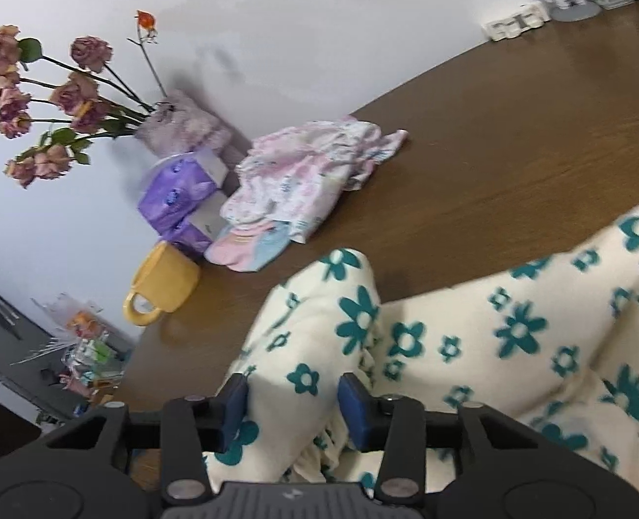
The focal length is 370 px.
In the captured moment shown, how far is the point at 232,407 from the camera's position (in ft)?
0.332

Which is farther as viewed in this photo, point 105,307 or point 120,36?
point 105,307

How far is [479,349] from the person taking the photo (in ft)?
0.552

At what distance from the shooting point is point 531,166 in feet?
0.792

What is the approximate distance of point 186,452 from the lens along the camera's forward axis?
6.3 centimetres

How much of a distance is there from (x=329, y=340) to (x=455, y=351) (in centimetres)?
7.4

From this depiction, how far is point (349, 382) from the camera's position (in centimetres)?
11.6

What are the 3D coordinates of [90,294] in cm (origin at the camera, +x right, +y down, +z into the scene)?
(-104.4, 14.0, 144.1)

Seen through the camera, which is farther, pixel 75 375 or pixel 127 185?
pixel 75 375

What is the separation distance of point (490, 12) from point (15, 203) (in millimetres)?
1567

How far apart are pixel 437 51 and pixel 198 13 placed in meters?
0.405

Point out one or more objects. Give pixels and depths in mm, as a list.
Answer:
- flowered cloth [466,333]: 180 mm

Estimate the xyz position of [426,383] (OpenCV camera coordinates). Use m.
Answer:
(0.056, 0.063, 0.176)

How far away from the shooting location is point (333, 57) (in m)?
0.547

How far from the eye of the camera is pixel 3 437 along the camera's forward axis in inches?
91.95

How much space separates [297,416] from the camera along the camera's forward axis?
131 mm

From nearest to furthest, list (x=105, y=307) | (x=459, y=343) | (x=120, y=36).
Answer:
(x=459, y=343), (x=120, y=36), (x=105, y=307)

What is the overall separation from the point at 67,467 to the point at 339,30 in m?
0.623
